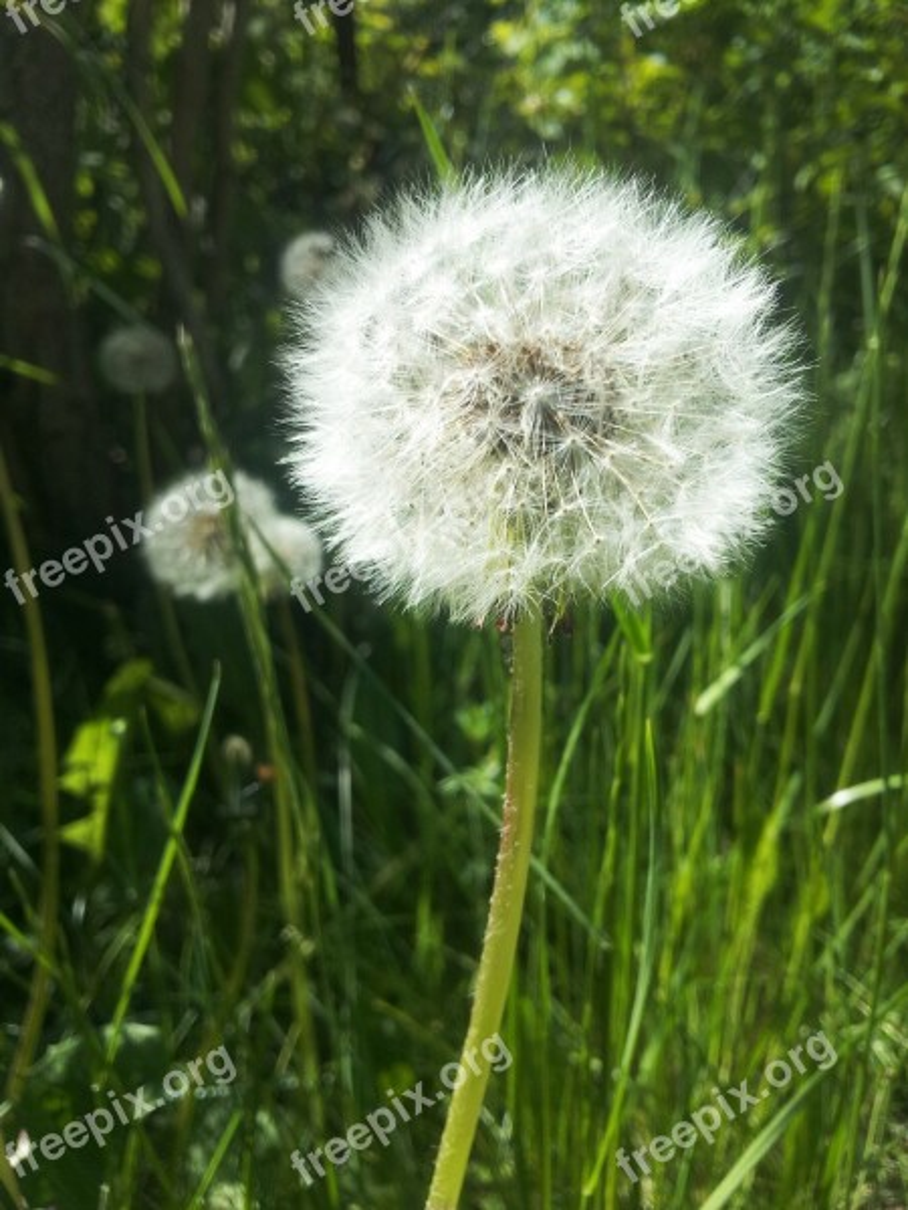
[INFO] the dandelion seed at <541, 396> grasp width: 4.5 cm
